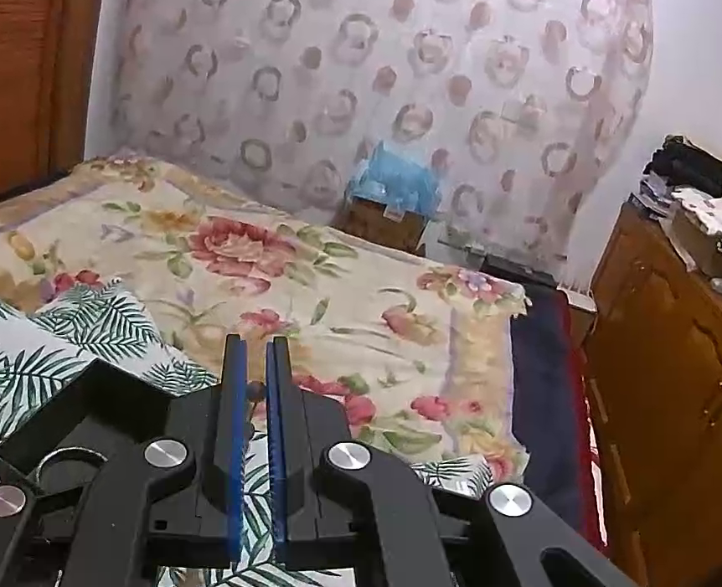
<question>Estimate the real-world distance between point (299, 183) and point (354, 17). [feet] Just the number.</question>
<answer>2.5</answer>
<question>Need the camera-distance difference: point (299, 183) minus point (634, 415). [feet] Just the number.</question>
<answer>2.2</answer>
<question>Would point (649, 287) be farther from the viewpoint than point (206, 400)? (yes/no)</question>
<answer>yes</answer>
<question>From this vantage point, how far off is point (354, 17), in feet? Just the number.</question>
<answer>6.1</answer>
<question>Find the depth of point (153, 213). [feet] Just the number.</question>
<answer>4.2</answer>
<question>How distant is point (649, 287) from point (153, 213), in feet? Just the number.</question>
<answer>5.5</answer>
<question>How far does point (40, 396) lie from the point of view of this shot, in feet? Just the number.</question>
<answer>1.3</answer>
